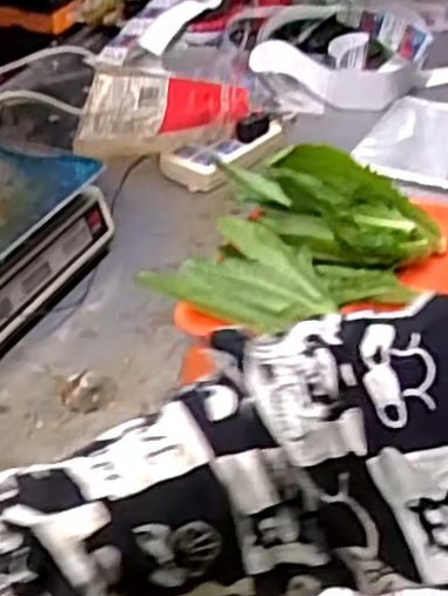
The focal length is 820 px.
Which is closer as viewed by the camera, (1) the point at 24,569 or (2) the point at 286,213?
(1) the point at 24,569

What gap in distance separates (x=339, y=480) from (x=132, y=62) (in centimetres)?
124.2

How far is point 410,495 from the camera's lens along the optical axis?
0.35m

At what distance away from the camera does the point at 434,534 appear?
0.36 metres

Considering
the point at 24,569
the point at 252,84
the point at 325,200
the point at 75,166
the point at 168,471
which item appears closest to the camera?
the point at 24,569

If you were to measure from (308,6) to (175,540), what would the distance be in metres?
1.27

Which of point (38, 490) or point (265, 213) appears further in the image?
point (265, 213)

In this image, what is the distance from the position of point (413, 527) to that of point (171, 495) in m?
0.11

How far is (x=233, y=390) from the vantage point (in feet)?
1.19

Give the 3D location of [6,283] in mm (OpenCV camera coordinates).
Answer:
(-232, -14, 880)

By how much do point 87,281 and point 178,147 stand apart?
297 millimetres

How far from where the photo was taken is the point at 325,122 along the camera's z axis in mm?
1328

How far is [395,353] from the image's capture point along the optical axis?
0.34 metres

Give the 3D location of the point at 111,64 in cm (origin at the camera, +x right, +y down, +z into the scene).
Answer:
(-19.5, -40.2, 145.9)

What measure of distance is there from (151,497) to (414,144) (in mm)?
975

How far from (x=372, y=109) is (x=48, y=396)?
2.508 ft

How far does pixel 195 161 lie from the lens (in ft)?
3.85

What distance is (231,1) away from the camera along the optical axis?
1.61 m

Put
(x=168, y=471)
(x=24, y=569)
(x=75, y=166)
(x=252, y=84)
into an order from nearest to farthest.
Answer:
(x=24, y=569) → (x=168, y=471) → (x=75, y=166) → (x=252, y=84)

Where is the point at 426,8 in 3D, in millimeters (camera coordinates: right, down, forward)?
(372, -530, 1563)

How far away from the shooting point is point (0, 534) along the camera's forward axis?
1.018 ft

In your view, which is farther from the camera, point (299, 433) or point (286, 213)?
point (286, 213)

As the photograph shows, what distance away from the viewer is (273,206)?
86.1cm
